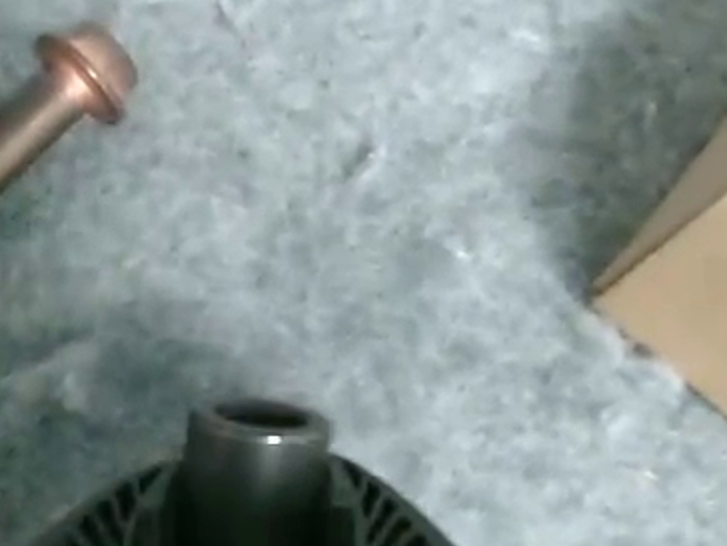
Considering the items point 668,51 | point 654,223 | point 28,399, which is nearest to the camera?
point 28,399

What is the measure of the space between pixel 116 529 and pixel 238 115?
95 mm

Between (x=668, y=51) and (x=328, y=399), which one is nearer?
(x=328, y=399)

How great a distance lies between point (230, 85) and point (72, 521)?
0.333 ft

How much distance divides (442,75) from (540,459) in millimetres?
80

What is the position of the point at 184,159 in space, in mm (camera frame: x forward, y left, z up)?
(171, 34, 22)

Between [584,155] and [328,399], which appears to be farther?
[584,155]

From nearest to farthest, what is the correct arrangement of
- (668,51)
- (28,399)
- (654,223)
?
(28,399) → (654,223) → (668,51)

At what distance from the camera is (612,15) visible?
20.4 centimetres

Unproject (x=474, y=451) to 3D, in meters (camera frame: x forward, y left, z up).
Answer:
(0.160, -0.019, -0.031)

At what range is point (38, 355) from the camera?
15.1cm

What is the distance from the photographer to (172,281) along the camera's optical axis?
0.528 ft

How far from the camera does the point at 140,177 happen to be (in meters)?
0.17

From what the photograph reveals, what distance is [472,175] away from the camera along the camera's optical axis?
18.1 cm

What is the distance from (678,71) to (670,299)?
0.223 ft

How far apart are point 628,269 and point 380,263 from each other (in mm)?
43

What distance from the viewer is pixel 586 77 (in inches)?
7.71

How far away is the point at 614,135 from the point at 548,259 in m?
0.03

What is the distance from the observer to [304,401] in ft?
0.52

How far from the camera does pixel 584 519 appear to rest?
159mm

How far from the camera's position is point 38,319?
0.15 meters

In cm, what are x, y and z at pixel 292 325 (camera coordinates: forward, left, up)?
(16.2, 1.3, -0.9)

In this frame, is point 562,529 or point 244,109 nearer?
point 562,529
